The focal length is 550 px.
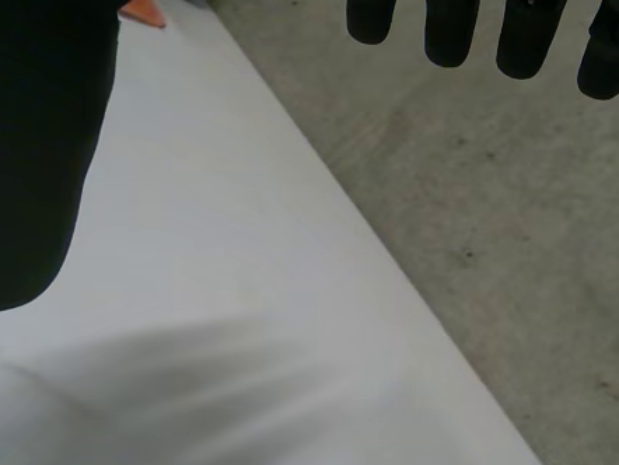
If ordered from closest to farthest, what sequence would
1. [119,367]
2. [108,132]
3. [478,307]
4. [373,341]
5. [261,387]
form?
[119,367] < [261,387] < [108,132] < [373,341] < [478,307]

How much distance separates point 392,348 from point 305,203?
176mm

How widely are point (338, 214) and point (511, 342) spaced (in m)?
0.247

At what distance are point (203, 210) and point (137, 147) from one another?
0.199 ft

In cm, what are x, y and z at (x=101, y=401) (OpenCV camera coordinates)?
(-8.5, 6.9, 22.7)

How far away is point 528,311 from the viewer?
1.991 ft

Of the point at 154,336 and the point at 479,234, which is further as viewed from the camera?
the point at 479,234

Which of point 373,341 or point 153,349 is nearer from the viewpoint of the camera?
point 153,349

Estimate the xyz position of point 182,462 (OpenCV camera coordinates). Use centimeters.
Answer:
(-5.4, 9.9, 23.4)

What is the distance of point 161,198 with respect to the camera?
0.367 meters

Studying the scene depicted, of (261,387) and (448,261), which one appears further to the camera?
(448,261)

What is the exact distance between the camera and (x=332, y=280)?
48.6 cm

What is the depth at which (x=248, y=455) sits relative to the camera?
0.264 metres

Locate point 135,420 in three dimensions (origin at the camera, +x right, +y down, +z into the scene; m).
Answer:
(-0.073, 0.079, 0.232)

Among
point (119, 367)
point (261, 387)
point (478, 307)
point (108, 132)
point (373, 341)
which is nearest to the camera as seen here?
point (119, 367)

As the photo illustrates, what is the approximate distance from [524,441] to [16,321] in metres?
0.554

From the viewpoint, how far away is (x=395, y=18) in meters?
0.700

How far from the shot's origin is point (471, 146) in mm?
649

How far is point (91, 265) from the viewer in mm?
278

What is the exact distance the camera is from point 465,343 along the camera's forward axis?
0.640 metres

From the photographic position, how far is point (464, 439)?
0.470m

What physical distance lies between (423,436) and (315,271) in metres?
0.161

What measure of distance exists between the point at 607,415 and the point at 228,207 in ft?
1.497
